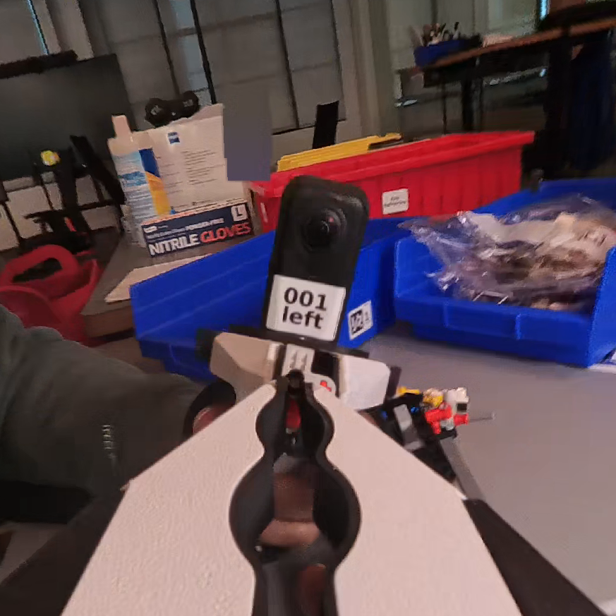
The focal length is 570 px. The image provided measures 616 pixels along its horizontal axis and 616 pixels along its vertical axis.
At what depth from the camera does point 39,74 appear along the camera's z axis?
5438 mm

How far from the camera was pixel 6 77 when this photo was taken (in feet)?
17.903

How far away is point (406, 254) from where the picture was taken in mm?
608

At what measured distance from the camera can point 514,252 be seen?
0.592m

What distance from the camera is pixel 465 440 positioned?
16.25 inches

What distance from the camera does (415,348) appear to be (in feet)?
1.965

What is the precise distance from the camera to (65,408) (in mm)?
391
